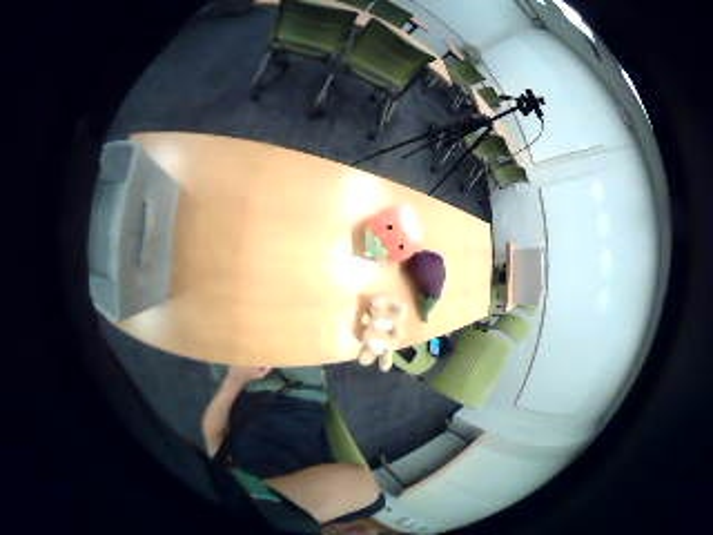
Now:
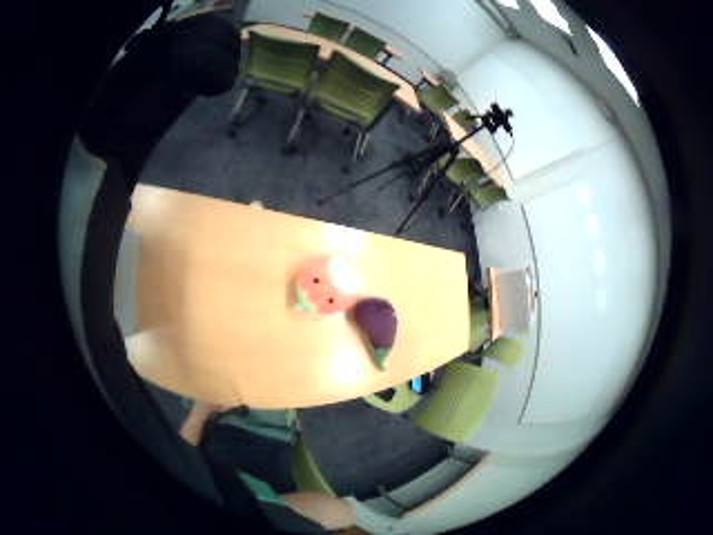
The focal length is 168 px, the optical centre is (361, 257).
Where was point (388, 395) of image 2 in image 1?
[409, 356]
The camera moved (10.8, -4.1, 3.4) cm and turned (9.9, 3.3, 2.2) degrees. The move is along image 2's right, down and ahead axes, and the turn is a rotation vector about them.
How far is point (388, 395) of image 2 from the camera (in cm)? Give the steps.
Match in image 1: (409, 356)
Lens distortion: too large to triangulate
Depth by eye ≈ 70.6 cm
